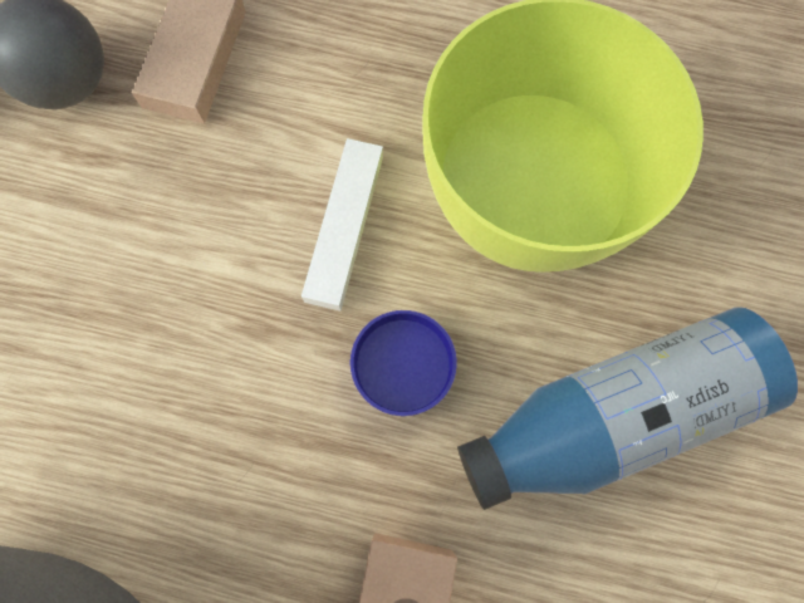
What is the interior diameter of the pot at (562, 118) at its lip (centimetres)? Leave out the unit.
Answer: 12
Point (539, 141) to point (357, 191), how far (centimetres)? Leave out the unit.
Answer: 10
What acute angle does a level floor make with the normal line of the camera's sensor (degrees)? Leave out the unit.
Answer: 76
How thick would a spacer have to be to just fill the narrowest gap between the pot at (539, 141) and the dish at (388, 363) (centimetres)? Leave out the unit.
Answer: 4
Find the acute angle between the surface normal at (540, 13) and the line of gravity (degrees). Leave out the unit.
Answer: 89
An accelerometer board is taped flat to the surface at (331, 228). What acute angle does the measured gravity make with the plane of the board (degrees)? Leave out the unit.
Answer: 90
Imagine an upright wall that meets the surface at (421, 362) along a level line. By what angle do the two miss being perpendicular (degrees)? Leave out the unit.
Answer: 0
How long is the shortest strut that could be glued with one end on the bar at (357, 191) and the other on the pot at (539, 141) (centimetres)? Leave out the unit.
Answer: 3
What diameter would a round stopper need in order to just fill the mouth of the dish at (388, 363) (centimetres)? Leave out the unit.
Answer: 5
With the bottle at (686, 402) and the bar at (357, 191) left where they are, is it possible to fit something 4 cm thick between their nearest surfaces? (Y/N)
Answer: Y
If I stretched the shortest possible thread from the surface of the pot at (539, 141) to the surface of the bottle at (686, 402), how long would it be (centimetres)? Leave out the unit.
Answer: 4
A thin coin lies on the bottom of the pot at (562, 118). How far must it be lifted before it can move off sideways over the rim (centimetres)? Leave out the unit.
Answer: 6
